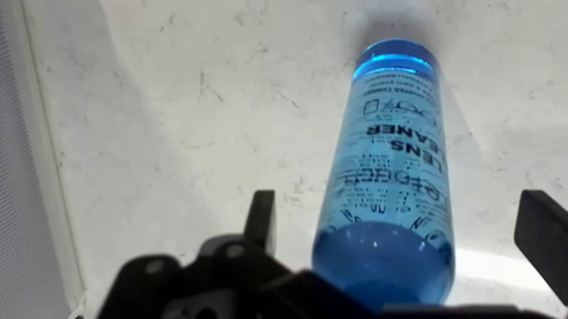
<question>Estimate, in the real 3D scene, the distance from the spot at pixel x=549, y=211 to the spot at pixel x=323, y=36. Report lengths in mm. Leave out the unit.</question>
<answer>165</answer>
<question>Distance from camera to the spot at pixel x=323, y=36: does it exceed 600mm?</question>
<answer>No.</answer>
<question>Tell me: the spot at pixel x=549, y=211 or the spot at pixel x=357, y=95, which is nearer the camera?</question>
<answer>spot at pixel x=549, y=211</answer>
